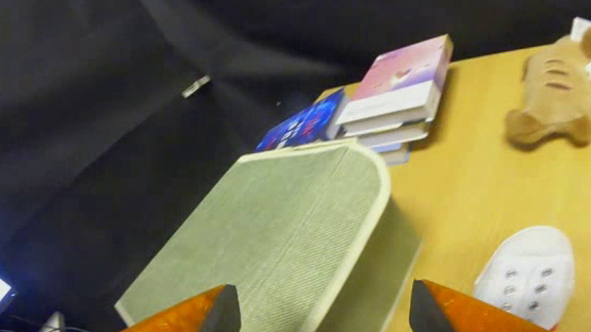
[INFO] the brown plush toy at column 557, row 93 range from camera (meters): 0.34
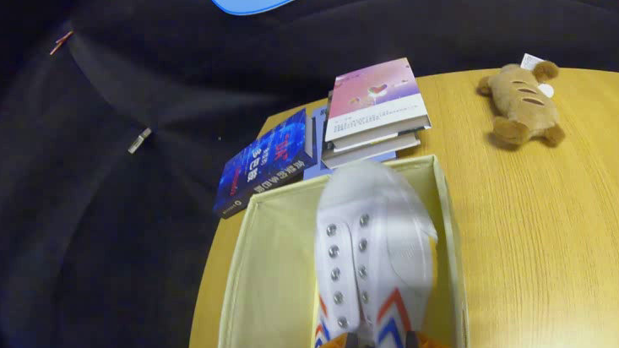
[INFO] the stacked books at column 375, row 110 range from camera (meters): 0.42
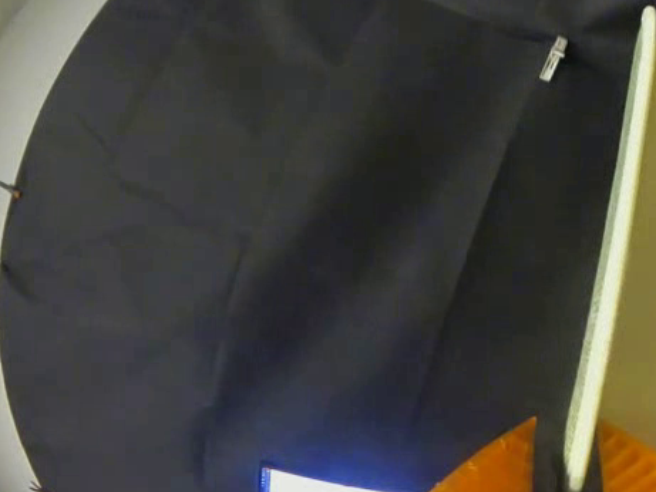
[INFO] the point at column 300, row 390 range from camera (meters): 0.80
